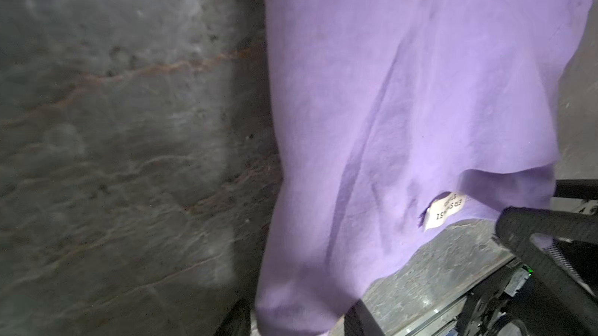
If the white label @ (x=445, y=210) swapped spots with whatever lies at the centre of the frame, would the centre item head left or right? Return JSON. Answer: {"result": "right"}
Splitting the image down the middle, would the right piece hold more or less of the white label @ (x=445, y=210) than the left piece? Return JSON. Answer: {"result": "more"}
